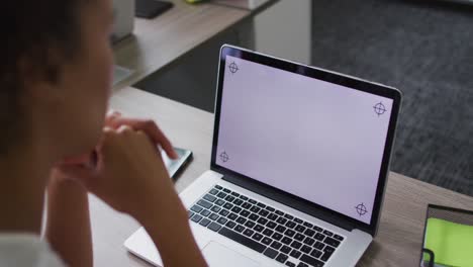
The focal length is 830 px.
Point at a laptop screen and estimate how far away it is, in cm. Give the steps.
Pixel: (302, 135)
Edge pixels: (221, 94), (379, 173)
Span in the image = √((379 − 221)² + (173 − 94)²) = 177 px
Real span ≈ 32.1 cm
Depth = focal length × real span / span in the image = 830 × 32.1 / 177 = 150.5 cm
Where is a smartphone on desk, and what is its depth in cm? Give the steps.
Pixel: (178, 162)
Edge pixels: (166, 168), (190, 151)
Span in the image = √((190 − 166)² + (168 − 151)²) = 29 px
Real span ≈ 6.1 cm
Depth = focal length × real span / span in the image = 830 × 6.1 / 29 = 174.6 cm
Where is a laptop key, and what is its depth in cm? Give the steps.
Pixel: (242, 240)
Edge pixels: (220, 230), (264, 250)
Span in the image = √((264 − 220)² + (250 − 230)²) = 48 px
Real span ≈ 8.5 cm
Depth = focal length × real span / span in the image = 830 × 8.5 / 48 = 147.0 cm
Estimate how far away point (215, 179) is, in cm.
162.1
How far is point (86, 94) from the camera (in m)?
1.085
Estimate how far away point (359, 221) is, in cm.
147.0
